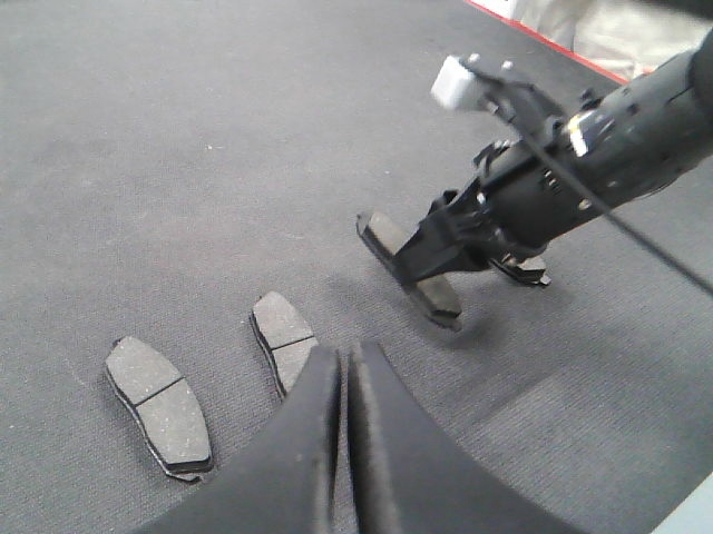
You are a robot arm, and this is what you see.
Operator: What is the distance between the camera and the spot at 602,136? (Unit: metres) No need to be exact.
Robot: I'd say 0.29 m.
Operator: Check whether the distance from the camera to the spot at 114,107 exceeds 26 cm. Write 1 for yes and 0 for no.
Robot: 1
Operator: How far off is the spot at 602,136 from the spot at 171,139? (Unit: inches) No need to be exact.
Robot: Looks like 16 in.
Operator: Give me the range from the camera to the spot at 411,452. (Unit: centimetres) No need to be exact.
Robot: Maybe 8 cm.
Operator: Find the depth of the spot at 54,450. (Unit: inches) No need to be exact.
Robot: Close to 12 in.
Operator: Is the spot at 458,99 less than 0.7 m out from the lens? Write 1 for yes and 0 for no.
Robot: 1
